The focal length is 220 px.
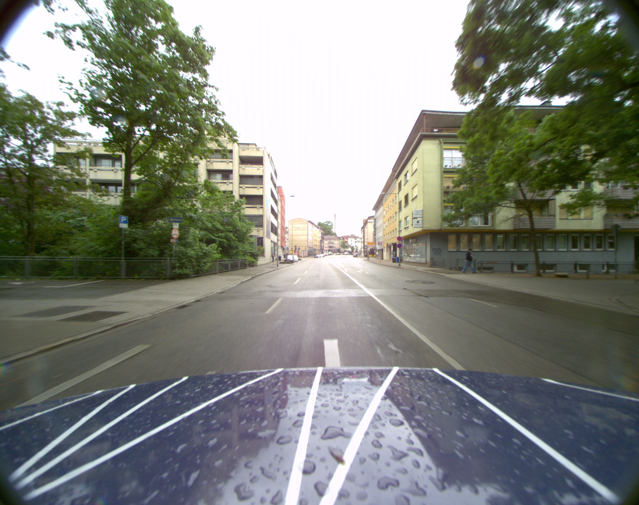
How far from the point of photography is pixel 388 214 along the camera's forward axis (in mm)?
48171

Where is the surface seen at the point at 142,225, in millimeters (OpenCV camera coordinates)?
(-10881, -1776, 13693)

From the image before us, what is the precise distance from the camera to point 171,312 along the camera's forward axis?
7065 mm

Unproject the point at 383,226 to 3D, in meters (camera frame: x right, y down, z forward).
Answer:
(15.23, -6.82, 54.15)

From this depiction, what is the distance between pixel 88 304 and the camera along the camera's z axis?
7.50m

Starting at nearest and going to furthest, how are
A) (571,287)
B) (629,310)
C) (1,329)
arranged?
(1,329), (629,310), (571,287)

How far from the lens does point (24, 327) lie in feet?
17.2

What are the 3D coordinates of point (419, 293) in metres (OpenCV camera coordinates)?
(4.11, 1.59, 9.35)

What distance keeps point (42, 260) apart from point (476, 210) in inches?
1091

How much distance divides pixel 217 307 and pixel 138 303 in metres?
2.92

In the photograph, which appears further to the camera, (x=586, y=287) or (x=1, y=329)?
(x=586, y=287)

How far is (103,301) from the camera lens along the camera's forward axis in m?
7.99

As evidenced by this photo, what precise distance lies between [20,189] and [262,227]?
2298cm

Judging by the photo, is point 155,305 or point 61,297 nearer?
point 155,305

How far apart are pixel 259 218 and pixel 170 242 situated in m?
19.4

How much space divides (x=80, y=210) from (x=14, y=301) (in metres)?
16.7

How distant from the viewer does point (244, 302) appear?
8.17 meters

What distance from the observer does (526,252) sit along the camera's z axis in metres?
23.3

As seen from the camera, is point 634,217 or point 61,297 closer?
point 61,297

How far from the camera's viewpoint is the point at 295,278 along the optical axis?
1553 cm

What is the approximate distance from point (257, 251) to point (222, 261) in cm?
791

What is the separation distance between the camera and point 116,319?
19.6ft

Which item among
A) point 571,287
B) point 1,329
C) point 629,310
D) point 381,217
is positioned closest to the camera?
point 1,329
